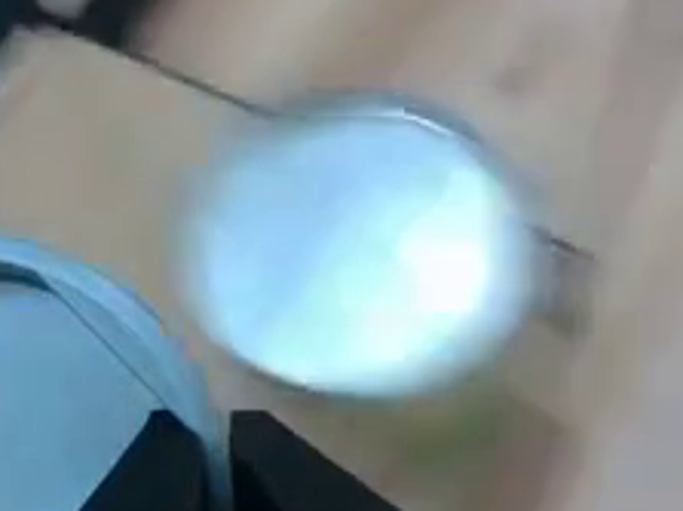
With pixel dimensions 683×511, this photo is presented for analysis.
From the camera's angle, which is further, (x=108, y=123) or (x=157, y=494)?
(x=108, y=123)

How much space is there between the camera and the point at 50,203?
12.52 inches

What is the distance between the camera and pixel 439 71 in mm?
373

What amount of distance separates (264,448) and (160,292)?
0.695 ft

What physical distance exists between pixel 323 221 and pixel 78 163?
15.2cm

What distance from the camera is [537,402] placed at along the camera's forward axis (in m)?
0.322

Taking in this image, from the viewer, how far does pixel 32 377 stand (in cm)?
11.2

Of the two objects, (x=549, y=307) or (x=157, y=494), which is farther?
(x=549, y=307)

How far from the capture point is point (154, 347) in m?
0.107

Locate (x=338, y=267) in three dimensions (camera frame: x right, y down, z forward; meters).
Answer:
(-0.002, 0.002, 0.194)

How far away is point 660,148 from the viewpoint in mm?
353

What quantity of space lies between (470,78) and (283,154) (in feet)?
0.590

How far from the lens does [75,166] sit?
1.057ft

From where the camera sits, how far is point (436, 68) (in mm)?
373

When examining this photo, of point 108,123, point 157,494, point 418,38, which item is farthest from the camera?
point 418,38

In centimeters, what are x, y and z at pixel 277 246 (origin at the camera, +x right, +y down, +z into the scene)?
(-1.3, -0.2, 19.7)

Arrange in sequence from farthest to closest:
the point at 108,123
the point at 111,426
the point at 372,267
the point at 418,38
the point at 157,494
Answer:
the point at 418,38 > the point at 108,123 > the point at 372,267 > the point at 111,426 > the point at 157,494

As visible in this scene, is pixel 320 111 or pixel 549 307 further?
pixel 549 307

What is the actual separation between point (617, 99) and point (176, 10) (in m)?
0.166

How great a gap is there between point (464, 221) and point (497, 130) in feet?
0.566

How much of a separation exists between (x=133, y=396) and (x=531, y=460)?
223 millimetres

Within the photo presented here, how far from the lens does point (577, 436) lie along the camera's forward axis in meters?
0.317

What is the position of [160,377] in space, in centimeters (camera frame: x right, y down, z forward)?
(-2.0, 1.3, 10.7)
